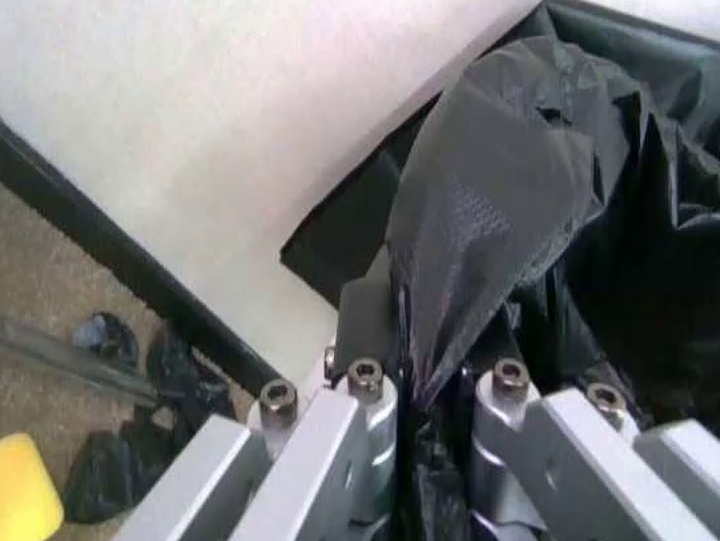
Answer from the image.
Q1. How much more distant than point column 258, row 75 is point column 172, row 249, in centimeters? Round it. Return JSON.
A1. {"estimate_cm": 11}

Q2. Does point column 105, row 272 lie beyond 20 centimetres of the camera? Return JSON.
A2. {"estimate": true}

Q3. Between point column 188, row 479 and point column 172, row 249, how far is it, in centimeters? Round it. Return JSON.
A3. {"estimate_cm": 40}

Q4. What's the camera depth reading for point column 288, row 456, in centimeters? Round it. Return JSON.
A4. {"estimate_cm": 7}

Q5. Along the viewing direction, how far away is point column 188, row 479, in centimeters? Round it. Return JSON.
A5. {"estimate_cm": 7}

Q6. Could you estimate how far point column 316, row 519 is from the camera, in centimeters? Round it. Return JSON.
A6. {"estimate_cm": 7}

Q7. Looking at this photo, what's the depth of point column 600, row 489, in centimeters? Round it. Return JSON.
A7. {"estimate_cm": 6}

